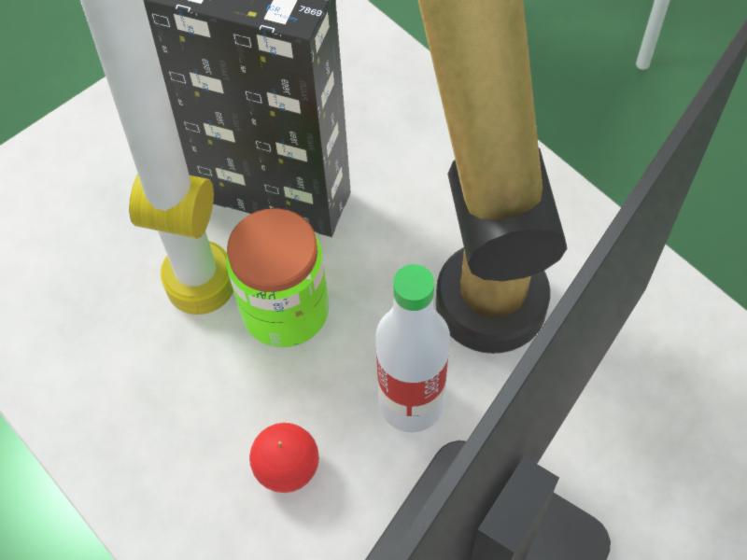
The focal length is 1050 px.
Quick check: how far is the bottle at pixel [412, 354] from point [348, 247]? Report lengths in cm. Answer: 25.2 cm
What's the range from the camera to the jar at pixel [278, 277]? Report lengths in cm. Answer: 89.4 cm
For this photo, is point [104, 90] or the bottle at pixel [412, 354] closer to the camera? Answer: The bottle at pixel [412, 354]
Point [506, 46] or point [348, 247]: which one is nearer the camera? Answer: Point [506, 46]
